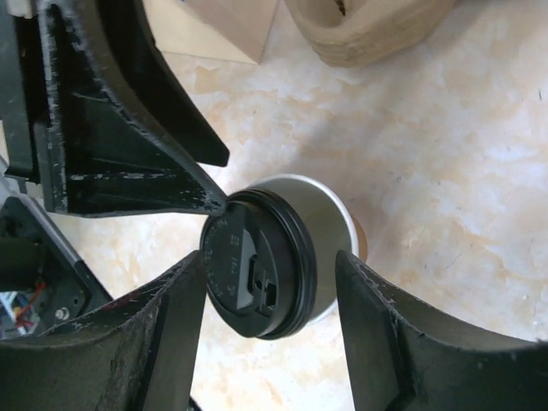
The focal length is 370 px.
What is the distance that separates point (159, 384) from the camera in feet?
0.283

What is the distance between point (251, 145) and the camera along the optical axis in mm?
337

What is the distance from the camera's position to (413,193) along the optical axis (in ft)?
0.889

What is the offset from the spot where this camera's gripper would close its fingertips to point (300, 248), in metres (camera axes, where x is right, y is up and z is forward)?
(0.014, -0.001, 0.041)

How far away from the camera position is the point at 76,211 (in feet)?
0.589

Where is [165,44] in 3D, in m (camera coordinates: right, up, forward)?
(-0.110, 0.164, 0.378)

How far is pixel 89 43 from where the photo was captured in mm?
131

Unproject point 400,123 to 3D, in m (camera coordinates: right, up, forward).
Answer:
(0.096, 0.062, 0.280)

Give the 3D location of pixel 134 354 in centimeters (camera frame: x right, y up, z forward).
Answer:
(-2.7, -2.9, 7.1)

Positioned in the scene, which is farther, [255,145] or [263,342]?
[255,145]

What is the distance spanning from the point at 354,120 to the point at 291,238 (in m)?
0.146

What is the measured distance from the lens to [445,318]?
8.1cm

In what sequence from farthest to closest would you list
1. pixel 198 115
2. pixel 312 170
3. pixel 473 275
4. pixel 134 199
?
1. pixel 312 170
2. pixel 473 275
3. pixel 198 115
4. pixel 134 199

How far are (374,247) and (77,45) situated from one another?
0.740ft

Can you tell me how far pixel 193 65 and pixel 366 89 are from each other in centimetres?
18.4

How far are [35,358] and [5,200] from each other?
0.542 metres

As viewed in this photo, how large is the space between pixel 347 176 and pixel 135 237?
23.1 centimetres

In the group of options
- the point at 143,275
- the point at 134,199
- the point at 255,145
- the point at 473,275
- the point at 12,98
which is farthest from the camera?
the point at 143,275

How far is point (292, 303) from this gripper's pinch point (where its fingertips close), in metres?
0.052

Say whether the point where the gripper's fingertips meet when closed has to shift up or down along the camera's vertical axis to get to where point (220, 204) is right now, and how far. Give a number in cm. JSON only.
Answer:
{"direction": "up", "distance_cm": 2.2}

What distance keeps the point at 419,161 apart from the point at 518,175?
0.064 m

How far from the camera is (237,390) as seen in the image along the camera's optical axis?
12.53 inches

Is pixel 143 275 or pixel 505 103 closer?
pixel 505 103

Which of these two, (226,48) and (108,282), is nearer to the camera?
(226,48)

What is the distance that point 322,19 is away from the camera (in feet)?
0.768

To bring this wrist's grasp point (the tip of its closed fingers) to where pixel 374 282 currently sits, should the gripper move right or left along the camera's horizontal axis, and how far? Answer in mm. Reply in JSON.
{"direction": "right", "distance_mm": 30}

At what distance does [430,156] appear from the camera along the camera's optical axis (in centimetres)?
26.8
